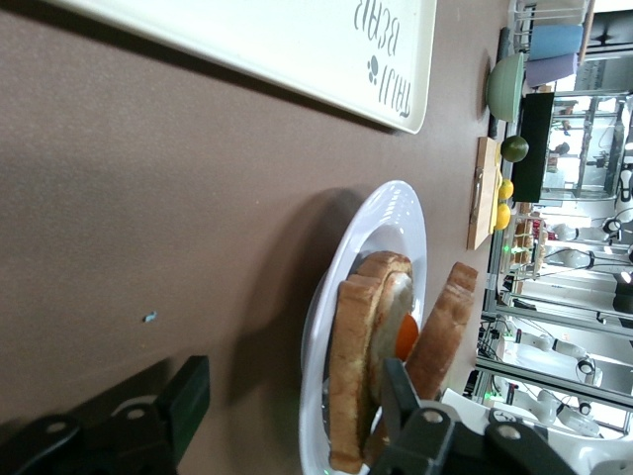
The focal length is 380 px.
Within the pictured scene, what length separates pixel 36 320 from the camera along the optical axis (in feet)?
0.35

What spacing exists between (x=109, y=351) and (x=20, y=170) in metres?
0.06

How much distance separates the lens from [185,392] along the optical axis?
0.13m

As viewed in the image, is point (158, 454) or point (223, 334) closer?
point (158, 454)

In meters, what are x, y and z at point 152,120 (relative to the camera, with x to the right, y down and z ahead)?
(-0.057, -0.042, 0.130)

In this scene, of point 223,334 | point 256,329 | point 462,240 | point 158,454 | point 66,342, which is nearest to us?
point 158,454

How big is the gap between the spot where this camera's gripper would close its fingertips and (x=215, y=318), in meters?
0.05

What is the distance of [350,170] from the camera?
27.0 centimetres

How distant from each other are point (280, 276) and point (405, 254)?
138 mm

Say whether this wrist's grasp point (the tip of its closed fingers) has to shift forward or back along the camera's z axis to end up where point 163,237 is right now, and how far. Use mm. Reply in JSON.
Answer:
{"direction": "back", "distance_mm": 24}

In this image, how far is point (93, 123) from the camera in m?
0.11

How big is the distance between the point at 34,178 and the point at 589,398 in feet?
4.91

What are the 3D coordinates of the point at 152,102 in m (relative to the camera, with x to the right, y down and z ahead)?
(-0.057, -0.047, 0.129)

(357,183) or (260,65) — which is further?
(357,183)

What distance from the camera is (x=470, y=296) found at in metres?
0.24

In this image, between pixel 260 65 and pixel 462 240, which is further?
pixel 462 240

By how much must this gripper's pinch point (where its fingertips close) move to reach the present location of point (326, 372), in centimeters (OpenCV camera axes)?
(1.5, 1.5, 6.2)

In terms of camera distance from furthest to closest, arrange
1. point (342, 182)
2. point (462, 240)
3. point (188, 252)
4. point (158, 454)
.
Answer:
point (462, 240) → point (342, 182) → point (188, 252) → point (158, 454)

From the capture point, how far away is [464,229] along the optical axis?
767mm

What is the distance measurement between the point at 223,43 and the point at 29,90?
0.241ft

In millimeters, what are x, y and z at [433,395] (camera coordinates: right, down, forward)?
(55, 74, 185)

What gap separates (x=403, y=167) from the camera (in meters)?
0.37

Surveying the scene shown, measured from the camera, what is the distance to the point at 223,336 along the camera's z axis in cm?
17.5

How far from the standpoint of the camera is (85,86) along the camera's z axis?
0.11 m

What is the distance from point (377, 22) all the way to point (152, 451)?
0.28 m

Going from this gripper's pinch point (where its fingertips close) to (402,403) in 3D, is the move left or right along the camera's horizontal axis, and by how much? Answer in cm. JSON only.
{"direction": "right", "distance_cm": 3.7}

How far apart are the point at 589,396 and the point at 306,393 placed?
4.472ft
